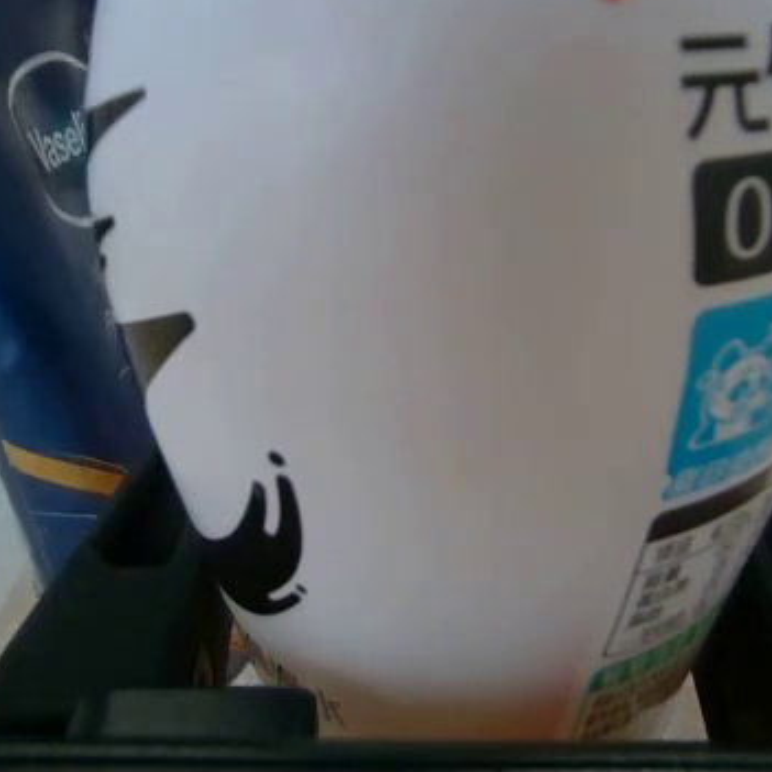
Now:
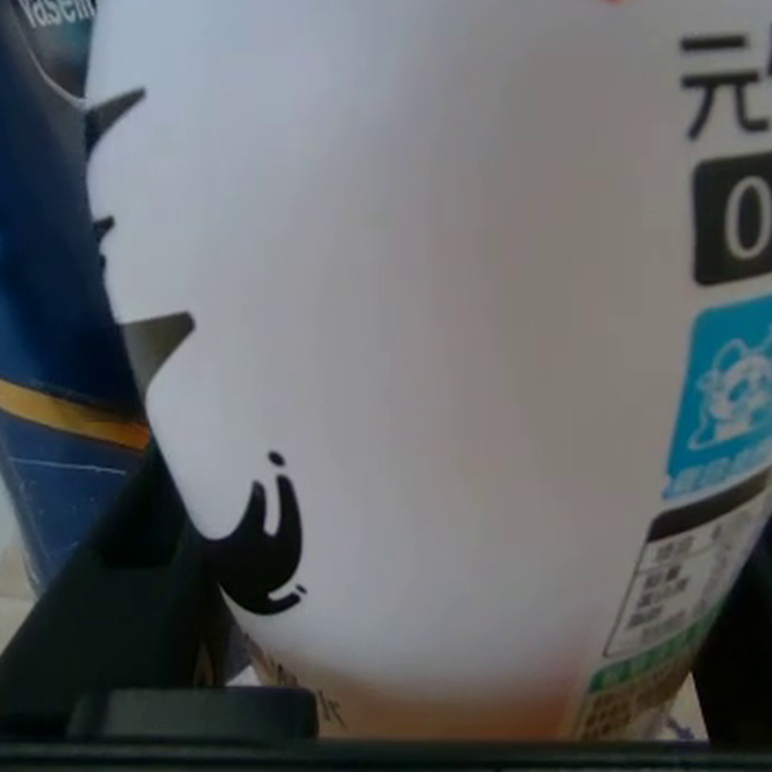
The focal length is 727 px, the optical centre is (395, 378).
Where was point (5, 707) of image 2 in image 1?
on the gripper
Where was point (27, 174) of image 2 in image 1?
[48, 281]
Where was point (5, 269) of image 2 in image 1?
[29, 356]
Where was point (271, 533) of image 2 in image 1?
on the gripper
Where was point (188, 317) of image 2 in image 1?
on the gripper
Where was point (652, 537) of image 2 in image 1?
on the gripper
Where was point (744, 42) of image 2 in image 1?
on the gripper
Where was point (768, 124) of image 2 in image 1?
on the gripper
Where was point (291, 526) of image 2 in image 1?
on the gripper
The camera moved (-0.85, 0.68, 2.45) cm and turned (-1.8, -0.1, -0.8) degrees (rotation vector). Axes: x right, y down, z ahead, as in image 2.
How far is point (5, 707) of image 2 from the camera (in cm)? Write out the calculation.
Match in image 1: it moves with the camera, so can't triangulate
Depth ≈ 6.4 cm
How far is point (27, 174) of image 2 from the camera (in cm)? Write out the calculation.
Match in image 1: (48, 281)
Lens distortion: small
Without the rotation = (48, 281) rotated by (1.8, 0.1, 0.8) degrees = (49, 253)
Shift in y = 253 - 174 = 79 px
Pixels from centre = 253 - 378 = -125 px
Depth = (focal length * move down - pixels from centre * move ahead) / shift = (727 * 0.68 - (-125) * 2.45) / 79 = (494.36 - (-306.25)) / 79 = 800.61 / 79 = 10.1 cm
